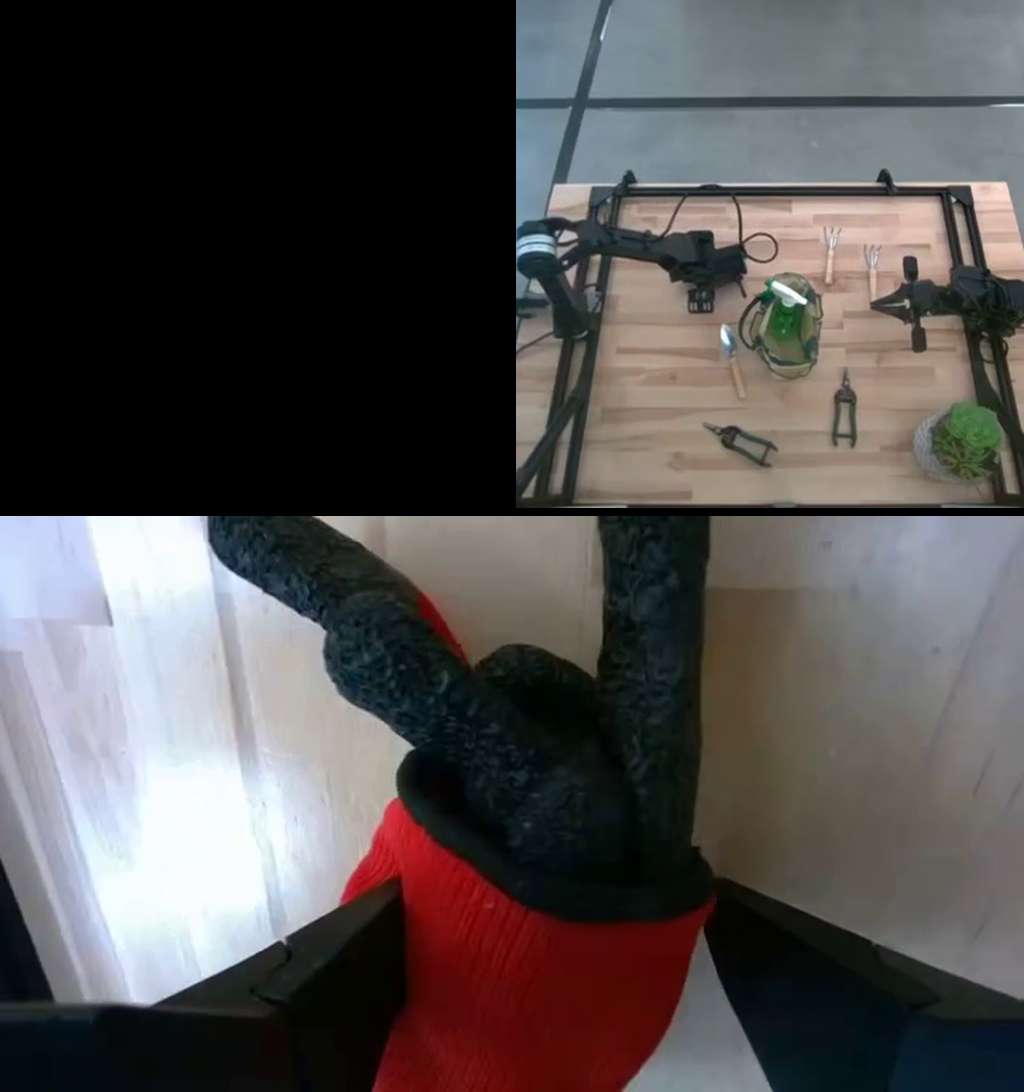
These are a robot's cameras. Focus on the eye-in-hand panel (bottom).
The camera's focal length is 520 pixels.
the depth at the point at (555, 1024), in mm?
80 mm.
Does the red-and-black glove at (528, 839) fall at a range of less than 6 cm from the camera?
No.
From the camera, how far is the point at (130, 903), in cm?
16.9 cm.
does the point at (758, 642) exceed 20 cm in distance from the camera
No.
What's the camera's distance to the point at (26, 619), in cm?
13.8 cm.
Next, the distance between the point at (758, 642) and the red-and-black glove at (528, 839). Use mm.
49 mm.
